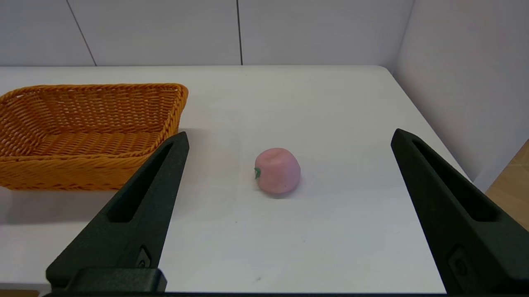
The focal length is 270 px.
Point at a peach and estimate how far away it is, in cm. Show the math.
Location: (277, 170)
Edge pixels: (277, 147), (277, 196)
Size in pixels = 196 − 147 = 49 px
Actual size ≈ 6.2 cm
Distance from the camera = focal length × actual size / size in pixels = 270 × 6.2 / 49 = 34.2 cm
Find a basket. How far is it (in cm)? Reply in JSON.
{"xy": [82, 88], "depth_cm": 42.3}
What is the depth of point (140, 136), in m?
0.451
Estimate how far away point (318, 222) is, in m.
0.318
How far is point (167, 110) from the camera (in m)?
0.437
